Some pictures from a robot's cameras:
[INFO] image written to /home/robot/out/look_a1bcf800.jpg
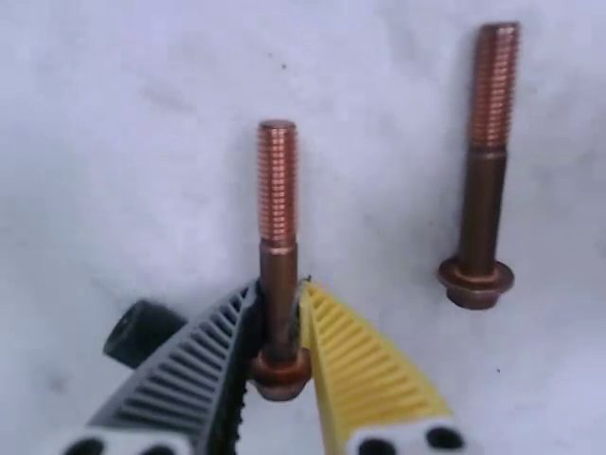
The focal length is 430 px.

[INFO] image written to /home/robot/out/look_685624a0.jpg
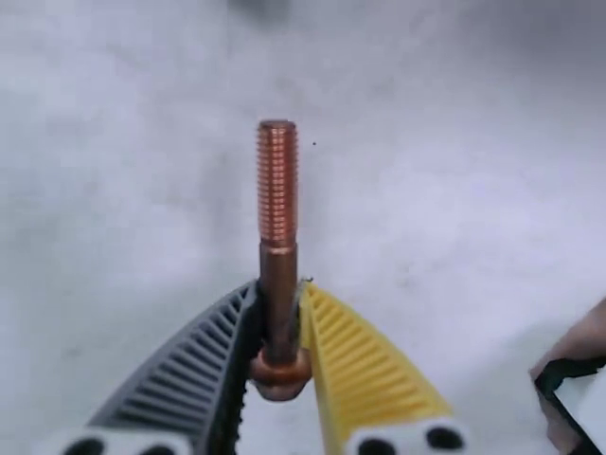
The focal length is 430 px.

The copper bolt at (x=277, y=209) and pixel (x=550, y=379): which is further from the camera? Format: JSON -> {"value": "pixel (x=550, y=379)"}
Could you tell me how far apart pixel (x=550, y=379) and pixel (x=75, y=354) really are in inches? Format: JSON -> {"value_in": 7.3}
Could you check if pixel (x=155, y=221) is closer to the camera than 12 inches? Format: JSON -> {"value": true}
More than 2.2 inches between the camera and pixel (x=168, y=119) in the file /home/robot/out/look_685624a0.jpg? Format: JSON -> {"value": true}
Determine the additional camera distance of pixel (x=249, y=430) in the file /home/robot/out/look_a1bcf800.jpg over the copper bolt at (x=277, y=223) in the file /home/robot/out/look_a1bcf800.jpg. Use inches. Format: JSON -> {"value_in": 2.0}
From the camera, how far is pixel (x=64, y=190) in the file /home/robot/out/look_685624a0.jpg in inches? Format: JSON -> {"value_in": 5.0}
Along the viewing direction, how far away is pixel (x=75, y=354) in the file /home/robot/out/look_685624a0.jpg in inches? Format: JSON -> {"value_in": 6.0}
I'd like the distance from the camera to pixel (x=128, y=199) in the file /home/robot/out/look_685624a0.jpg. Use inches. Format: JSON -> {"value_in": 5.1}
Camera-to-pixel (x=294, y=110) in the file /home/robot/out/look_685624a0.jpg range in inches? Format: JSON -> {"value_in": 4.8}
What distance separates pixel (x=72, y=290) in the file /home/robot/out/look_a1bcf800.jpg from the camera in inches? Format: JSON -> {"value_in": 4.9}
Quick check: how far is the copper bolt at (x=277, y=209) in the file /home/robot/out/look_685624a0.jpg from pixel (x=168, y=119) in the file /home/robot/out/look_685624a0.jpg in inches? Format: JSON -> {"value_in": 1.7}
